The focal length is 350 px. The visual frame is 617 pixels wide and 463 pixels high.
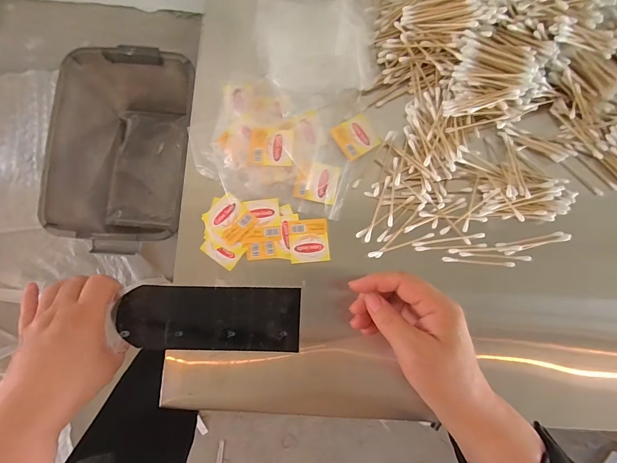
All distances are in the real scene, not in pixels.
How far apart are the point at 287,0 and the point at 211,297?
32.9 centimetres

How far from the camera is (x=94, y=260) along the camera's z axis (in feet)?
2.58

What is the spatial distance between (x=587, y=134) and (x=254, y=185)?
35.1 centimetres

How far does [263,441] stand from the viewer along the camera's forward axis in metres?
0.75

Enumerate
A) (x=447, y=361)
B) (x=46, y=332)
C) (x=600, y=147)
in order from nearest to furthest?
(x=447, y=361) → (x=46, y=332) → (x=600, y=147)

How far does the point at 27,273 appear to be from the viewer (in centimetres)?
77.0

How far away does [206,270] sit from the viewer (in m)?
0.35

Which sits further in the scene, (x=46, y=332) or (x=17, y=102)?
(x=17, y=102)

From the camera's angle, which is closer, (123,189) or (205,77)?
(205,77)

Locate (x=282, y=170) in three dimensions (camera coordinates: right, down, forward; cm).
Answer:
(-2.7, -6.2, 35.4)

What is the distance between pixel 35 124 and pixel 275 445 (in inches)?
35.70

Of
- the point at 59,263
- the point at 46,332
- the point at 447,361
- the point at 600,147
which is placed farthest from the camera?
the point at 59,263

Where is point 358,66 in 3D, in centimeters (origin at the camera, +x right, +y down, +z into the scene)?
(5.1, -16.9, 36.2)

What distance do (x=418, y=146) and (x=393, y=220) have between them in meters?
0.08

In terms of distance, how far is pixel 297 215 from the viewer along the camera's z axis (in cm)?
36.0

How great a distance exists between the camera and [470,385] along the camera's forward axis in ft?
0.87

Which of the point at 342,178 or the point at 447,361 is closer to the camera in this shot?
the point at 447,361

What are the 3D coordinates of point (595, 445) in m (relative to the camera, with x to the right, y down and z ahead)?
(0.592, 0.443, 0.741)

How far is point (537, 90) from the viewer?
0.35 metres

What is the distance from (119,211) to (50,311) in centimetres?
53.8

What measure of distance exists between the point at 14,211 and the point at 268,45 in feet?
2.50

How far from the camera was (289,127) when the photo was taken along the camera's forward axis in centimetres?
36.0

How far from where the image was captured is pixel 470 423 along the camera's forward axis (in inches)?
10.46
